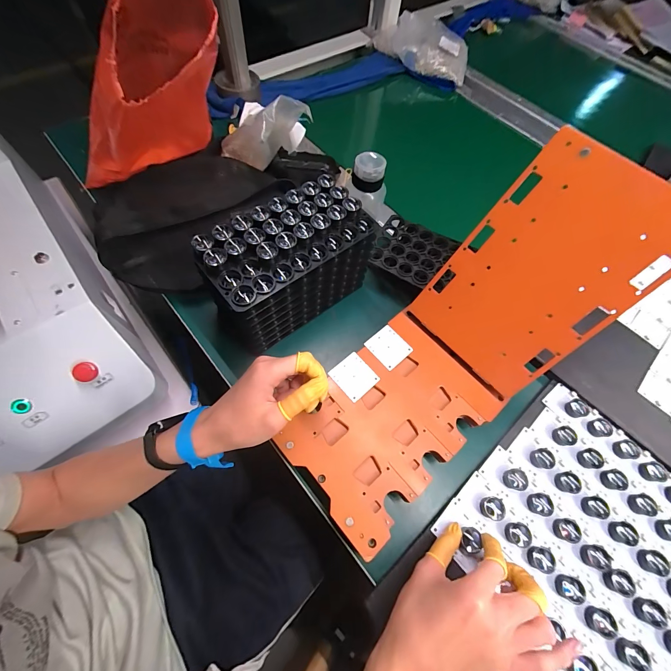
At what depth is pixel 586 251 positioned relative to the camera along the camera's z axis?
296 mm

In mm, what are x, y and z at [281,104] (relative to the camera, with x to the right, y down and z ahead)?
(-80, -340, 450)

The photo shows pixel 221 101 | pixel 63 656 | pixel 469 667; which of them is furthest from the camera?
pixel 221 101

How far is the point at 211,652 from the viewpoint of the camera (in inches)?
14.69

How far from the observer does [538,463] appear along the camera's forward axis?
0.36 meters

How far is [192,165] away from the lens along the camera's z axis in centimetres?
47.3

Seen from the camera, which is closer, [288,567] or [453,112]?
[288,567]

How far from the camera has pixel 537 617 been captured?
0.25 m

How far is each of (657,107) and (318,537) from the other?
1360 millimetres

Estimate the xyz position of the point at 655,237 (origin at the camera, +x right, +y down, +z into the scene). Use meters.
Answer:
(0.281, -0.086, 0.267)

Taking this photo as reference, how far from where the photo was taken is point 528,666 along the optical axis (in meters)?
0.24

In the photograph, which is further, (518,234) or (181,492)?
(181,492)

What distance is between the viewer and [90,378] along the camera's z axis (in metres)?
0.45

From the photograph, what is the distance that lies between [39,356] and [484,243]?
607mm

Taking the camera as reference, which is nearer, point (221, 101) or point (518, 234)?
point (518, 234)

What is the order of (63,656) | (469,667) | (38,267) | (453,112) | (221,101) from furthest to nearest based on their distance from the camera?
(453,112) → (221,101) → (38,267) → (63,656) → (469,667)

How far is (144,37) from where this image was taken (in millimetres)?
450

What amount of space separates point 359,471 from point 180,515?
322mm

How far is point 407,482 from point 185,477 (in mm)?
368

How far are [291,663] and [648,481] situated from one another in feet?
3.29

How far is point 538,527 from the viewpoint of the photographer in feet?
1.10

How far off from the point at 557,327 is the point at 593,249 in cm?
8.1

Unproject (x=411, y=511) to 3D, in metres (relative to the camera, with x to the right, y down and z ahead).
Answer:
(0.086, 0.199, 0.345)
